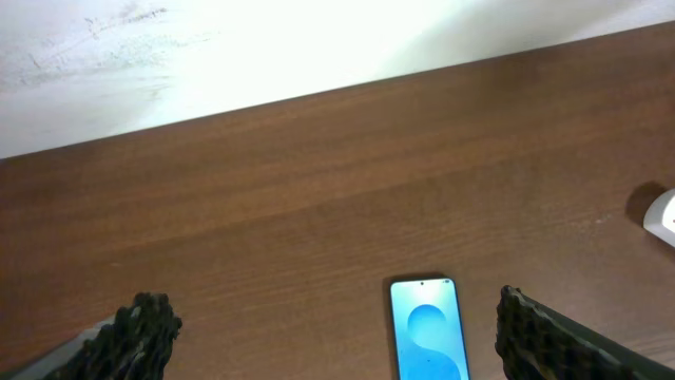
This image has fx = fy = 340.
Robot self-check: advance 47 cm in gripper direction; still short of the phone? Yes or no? No
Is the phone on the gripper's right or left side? Right
